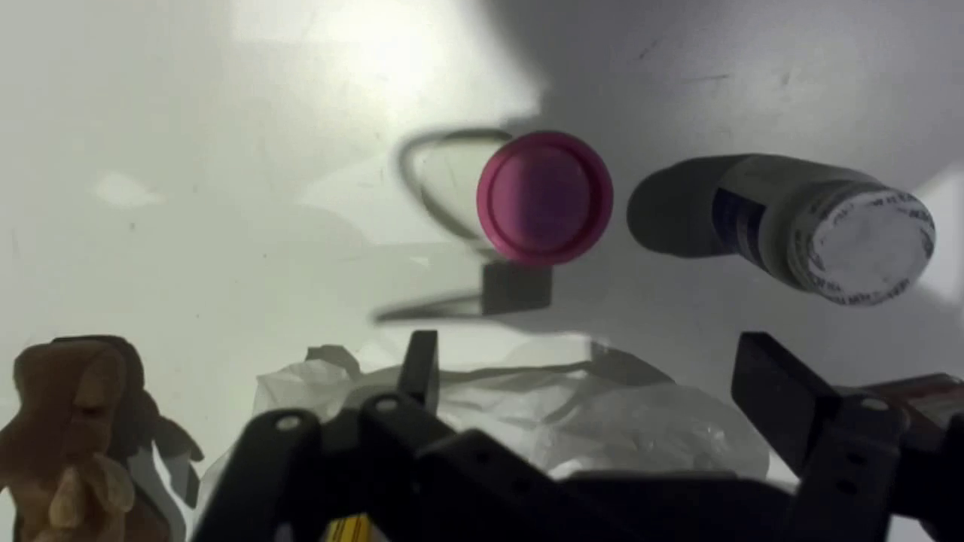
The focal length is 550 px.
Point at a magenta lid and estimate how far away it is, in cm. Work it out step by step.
Location: (544, 196)
Opposite edges: (477, 198), (612, 198)
Apparent size = 612 - 477 = 135 px
True size ≈ 5.0 cm
Distance from the camera = focal length · true size / apparent size = 550 · 5.0 / 135 = 20.4 cm
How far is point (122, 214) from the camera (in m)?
0.270
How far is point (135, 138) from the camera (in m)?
0.258
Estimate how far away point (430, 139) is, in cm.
25.2
